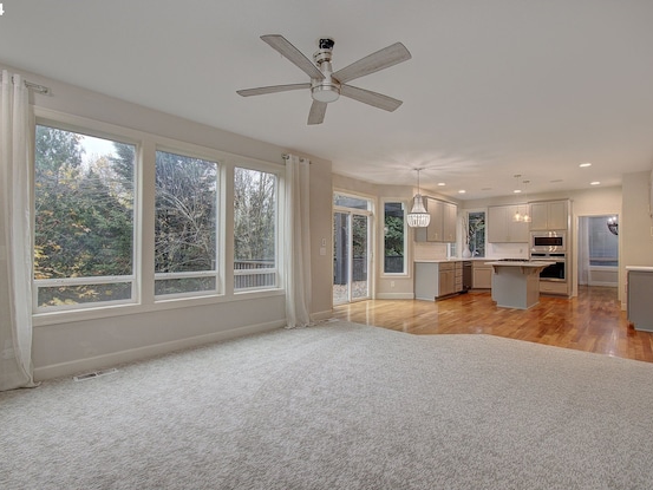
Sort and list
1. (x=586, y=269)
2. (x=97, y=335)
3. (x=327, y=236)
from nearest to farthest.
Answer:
(x=97, y=335) < (x=327, y=236) < (x=586, y=269)

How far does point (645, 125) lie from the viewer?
4242mm

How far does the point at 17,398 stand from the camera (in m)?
2.79

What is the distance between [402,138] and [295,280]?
8.43ft

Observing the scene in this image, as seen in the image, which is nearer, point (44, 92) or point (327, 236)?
point (44, 92)

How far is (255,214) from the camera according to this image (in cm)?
507

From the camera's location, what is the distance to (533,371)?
3399 millimetres

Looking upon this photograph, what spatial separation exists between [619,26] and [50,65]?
4.41 meters

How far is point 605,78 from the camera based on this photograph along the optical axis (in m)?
3.08

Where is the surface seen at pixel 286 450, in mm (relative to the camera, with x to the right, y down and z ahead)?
(-239, 1225, 2081)

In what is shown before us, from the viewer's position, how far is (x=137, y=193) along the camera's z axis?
3.88m

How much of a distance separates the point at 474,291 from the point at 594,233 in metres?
4.92

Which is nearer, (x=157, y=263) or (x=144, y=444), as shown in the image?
(x=144, y=444)

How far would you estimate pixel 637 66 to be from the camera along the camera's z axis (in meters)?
2.88

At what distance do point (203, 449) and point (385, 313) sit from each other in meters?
4.69

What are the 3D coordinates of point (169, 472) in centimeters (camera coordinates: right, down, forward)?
(-84, 122, 188)

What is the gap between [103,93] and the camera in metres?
3.53

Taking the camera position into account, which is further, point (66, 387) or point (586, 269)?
point (586, 269)

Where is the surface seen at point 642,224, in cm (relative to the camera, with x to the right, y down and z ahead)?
(601, -38, 660)

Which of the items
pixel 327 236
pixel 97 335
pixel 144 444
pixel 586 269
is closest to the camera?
pixel 144 444

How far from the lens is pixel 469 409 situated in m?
2.61

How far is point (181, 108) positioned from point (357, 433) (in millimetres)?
3673

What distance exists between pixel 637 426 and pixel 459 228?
8397 mm
